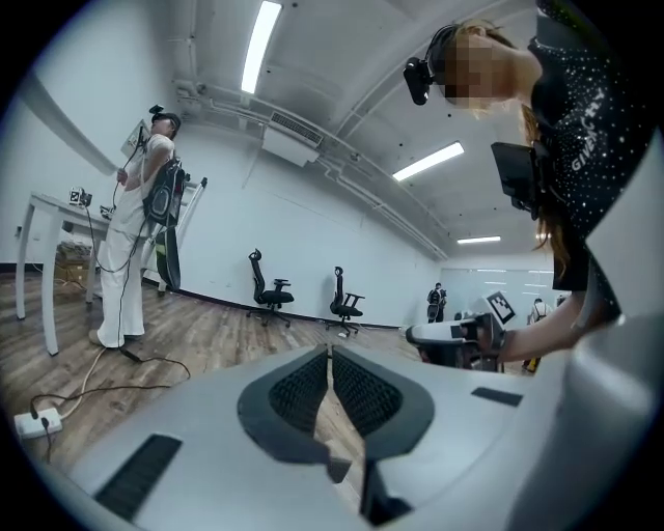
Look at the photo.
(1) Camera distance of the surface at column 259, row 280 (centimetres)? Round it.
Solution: 238 centimetres.
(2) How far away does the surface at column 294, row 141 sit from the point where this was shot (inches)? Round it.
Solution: 88 inches.
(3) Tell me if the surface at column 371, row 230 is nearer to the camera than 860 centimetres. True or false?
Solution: True.
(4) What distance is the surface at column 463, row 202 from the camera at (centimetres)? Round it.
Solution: 348 centimetres.
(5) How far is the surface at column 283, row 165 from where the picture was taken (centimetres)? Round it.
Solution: 285 centimetres.
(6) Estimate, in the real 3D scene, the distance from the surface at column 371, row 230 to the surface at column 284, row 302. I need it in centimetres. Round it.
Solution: 280 centimetres.
